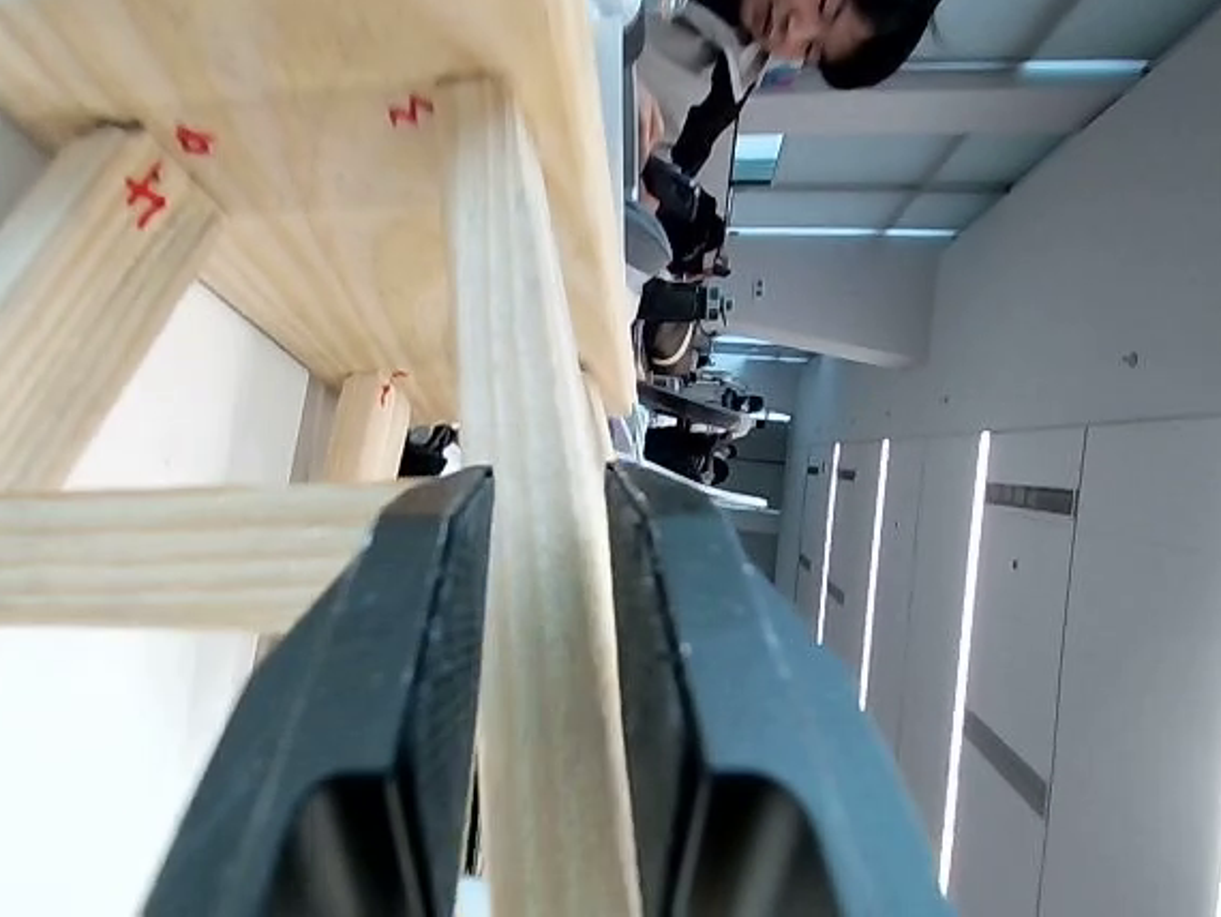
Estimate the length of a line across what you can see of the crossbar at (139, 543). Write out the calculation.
Physical size ≈ 3.0 cm
Edges: (139, 492), (141, 627)
Apparent size = √((141 - 139)² + (627 - 492)²) = 135 px
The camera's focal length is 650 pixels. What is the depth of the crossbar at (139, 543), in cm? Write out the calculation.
Distance from the camera = focal length × physical size / apparent size = 650 × 3.0 / 135 = 14.4 cm
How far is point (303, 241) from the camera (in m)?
0.24
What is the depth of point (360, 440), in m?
0.35
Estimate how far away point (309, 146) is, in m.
0.19
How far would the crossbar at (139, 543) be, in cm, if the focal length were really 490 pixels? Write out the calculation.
Distance from the camera = focal length × physical size / apparent size = 490 × 3.0 / 135 = 10.9 cm
